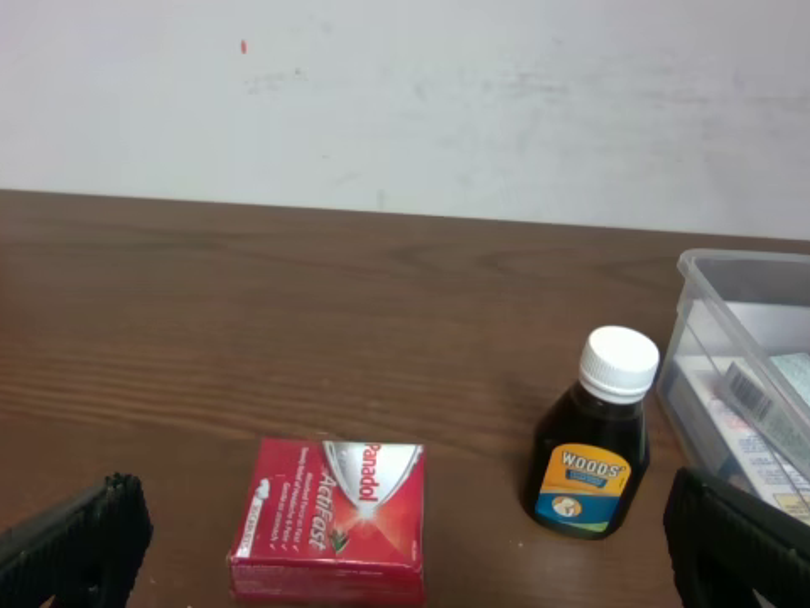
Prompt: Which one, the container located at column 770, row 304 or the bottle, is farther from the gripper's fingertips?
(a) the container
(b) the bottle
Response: (a) the container

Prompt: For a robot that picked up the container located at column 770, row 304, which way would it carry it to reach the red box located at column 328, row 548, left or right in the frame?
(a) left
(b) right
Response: (a) left

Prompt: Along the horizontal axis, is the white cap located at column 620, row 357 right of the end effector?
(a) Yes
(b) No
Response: (a) Yes

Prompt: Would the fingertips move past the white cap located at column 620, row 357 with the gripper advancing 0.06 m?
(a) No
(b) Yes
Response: (a) No

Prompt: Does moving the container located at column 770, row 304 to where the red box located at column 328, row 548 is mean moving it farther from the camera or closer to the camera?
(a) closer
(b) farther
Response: (a) closer

